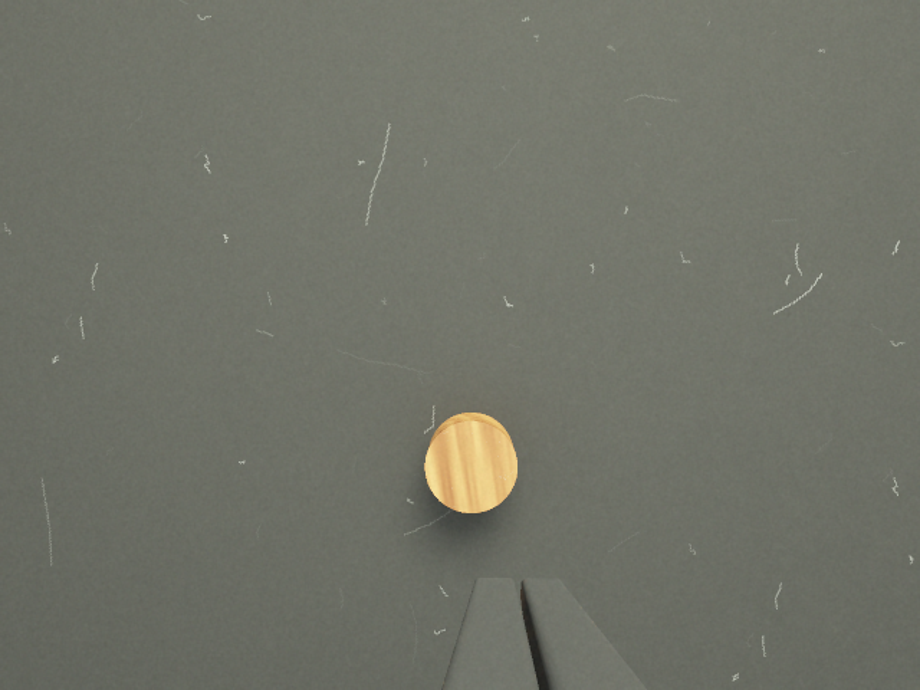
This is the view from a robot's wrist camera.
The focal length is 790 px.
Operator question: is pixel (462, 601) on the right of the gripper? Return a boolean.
False
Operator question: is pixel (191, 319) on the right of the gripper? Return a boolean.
False
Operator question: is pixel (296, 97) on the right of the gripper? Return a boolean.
False
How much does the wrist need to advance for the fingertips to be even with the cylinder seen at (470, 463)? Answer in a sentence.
Along where the gripper points, the separation between its tips and the cylinder seen at (470, 463) is 162 millimetres.
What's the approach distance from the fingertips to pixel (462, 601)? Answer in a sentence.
Pixel (462, 601) lies ahead of the gripper tips, along the gripper axis, by 188 millimetres.
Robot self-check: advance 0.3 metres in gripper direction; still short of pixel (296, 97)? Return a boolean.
False
